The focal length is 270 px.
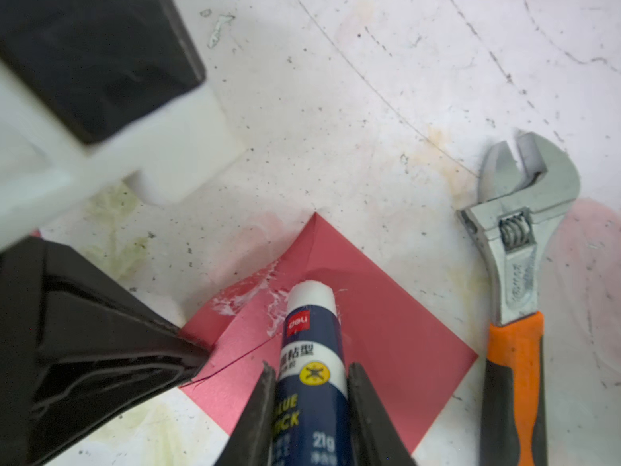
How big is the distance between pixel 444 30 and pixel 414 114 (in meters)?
0.05

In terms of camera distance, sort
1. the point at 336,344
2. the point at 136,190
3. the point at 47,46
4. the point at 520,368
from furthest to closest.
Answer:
1. the point at 520,368
2. the point at 336,344
3. the point at 136,190
4. the point at 47,46

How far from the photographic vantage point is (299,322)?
10.4 centimetres

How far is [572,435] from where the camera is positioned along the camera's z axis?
0.14 metres

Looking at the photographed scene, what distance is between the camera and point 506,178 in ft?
0.43

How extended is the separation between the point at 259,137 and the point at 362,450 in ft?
0.44

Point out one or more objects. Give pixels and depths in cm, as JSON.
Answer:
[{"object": "orange-handled steel adjustable wrench", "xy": [517, 283], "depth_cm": 13.3}, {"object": "flat red paper envelope", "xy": [389, 338], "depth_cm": 14.1}]

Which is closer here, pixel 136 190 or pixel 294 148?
pixel 136 190

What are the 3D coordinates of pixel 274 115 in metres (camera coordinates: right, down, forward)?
(-0.020, -0.061, 0.148)

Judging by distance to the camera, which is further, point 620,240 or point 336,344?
point 620,240

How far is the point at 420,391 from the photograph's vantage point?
0.14m

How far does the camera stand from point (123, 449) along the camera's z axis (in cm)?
14.2

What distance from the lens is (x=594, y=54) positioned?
0.15 meters

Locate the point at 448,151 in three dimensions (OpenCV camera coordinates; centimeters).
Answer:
(7.5, -4.1, 14.6)

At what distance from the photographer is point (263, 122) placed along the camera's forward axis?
0.484ft

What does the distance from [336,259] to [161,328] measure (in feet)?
0.28

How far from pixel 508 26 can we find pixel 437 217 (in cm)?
10.8

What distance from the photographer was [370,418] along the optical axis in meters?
0.07
